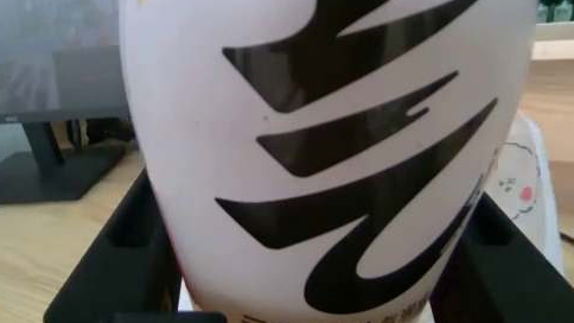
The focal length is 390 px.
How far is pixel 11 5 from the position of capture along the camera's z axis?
534 mm

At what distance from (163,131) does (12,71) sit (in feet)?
2.102

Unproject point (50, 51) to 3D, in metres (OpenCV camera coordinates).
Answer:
(-0.348, -0.161, 0.546)

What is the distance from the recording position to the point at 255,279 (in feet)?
0.244

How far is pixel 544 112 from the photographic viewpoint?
1.694ft

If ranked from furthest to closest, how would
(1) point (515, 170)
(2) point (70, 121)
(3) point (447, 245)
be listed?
(2) point (70, 121), (1) point (515, 170), (3) point (447, 245)

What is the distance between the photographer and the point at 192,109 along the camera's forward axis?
5.8 centimetres

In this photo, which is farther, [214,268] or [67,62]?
[67,62]

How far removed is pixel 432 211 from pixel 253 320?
0.139 ft

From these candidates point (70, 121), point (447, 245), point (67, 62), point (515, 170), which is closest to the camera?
point (447, 245)

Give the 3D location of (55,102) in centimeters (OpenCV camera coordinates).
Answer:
(-34.8, -8.8, 56.1)

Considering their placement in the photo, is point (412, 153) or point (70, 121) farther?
point (70, 121)

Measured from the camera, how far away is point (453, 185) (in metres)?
0.068

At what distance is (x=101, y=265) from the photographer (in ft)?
0.245

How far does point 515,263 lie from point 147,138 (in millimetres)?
75

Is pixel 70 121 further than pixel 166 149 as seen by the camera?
Yes

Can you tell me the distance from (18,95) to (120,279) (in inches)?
24.72

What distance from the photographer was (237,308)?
0.265ft

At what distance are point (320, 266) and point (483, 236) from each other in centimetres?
4.2

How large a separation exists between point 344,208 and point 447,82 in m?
0.025

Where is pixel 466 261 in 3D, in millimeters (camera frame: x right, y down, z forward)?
(37, 21, 82)

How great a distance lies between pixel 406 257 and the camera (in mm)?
73

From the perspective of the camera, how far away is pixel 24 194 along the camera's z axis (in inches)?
22.30
